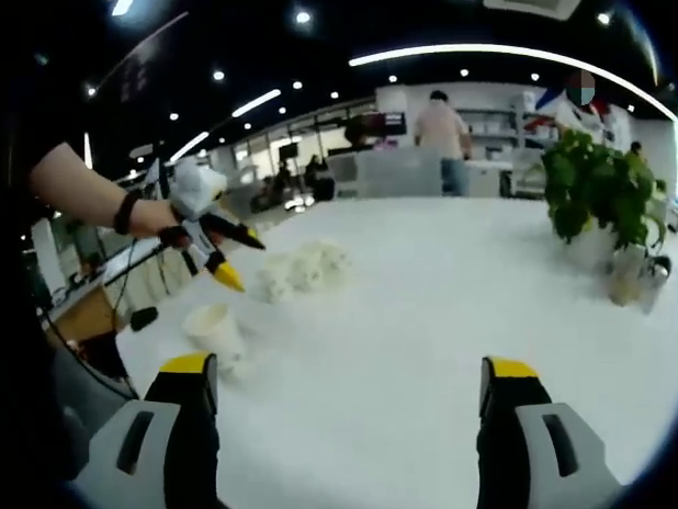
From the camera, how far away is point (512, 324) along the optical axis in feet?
0.879

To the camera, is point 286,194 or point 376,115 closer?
point 376,115

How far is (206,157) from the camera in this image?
5206mm

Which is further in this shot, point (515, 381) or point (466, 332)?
point (466, 332)

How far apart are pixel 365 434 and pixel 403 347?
0.137m

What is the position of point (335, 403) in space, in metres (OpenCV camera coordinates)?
(-0.006, 0.173, 0.232)

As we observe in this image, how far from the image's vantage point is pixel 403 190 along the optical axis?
1.105 metres

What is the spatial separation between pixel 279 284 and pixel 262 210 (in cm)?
560.0

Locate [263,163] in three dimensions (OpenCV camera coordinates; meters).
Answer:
(-2.007, -2.403, 5.652)

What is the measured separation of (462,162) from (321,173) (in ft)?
10.700

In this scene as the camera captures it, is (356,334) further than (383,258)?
No

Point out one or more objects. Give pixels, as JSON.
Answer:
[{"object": "plant", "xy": [598, 192]}]

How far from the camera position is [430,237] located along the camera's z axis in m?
0.611

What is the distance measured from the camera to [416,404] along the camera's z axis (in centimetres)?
20.9

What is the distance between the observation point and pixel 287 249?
2.345ft

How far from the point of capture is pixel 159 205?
26.6 cm

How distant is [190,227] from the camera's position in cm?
28.6

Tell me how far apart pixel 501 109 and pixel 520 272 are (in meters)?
5.004
